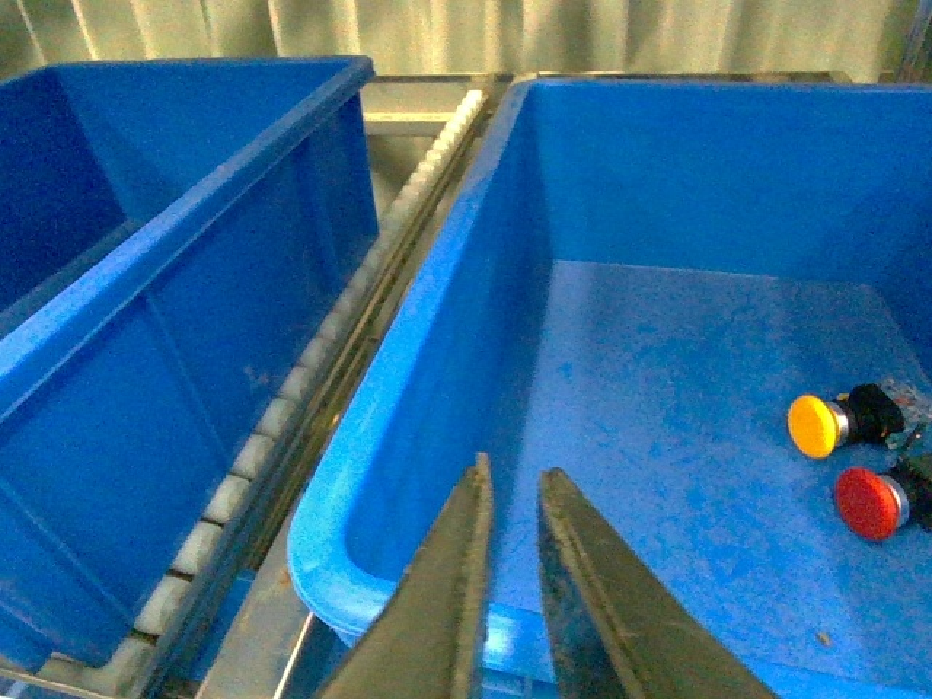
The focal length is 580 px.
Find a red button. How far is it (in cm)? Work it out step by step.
Pixel: (870, 503)
Edges: (842, 516), (891, 492)
Size in the image = √((891 − 842)² + (516 − 492)²) = 55 px
Actual size ≈ 3.1 cm
Depth = focal length × actual size ÷ size in the image = 580 × 3.1 ÷ 55 = 32.7 cm
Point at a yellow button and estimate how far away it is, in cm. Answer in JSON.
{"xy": [816, 425], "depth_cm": 35.8}
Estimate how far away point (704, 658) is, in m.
0.06
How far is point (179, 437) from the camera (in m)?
0.34
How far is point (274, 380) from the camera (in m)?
0.45
